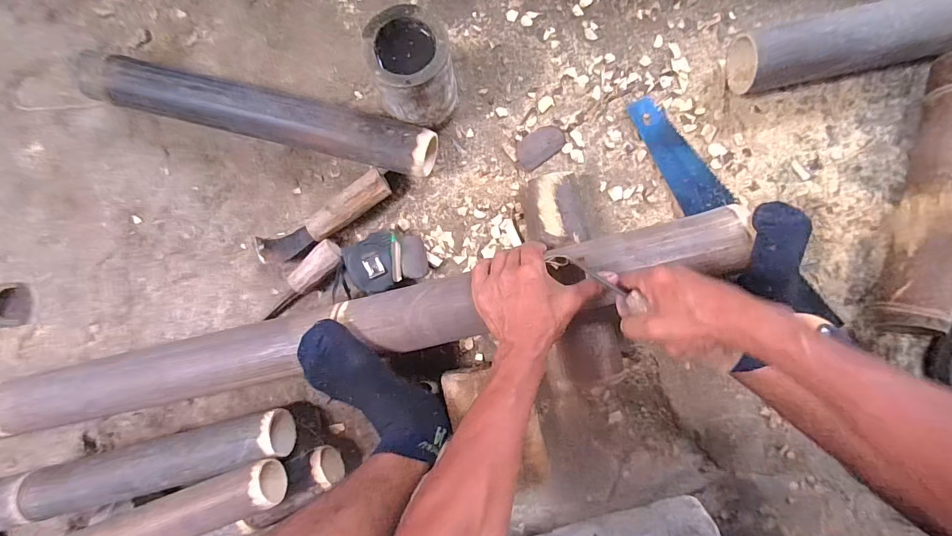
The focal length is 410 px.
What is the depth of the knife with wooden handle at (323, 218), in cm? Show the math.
Edges: (259, 259), (386, 181)
Actual size parallel to the image plane ≈ 21.3 cm
Size in the image = √((386 - 259)² + (259 - 181)²) = 149 px
Depth = focal length · actual size / size in the image = 410 · 21.3 / 149 = 58.6 cm
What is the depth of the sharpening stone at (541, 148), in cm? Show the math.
Edges: (517, 163), (562, 130)
Actual size parallel to the image plane ≈ 7.8 cm
Size in the image = √((562 - 517)² + (163 - 130)²) = 56 px
Depth = focal length · actual size / size in the image = 410 · 7.8 / 56 = 57.1 cm
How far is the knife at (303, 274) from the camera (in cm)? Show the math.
Edges: (264, 319), (338, 245)
Actual size parallel to the image plane ≈ 15.0 cm
Size in the image = √((338 - 264)² + (319 - 245)²) = 105 px
Depth = focal length · actual size / size in the image = 410 · 15.0 / 105 = 58.6 cm
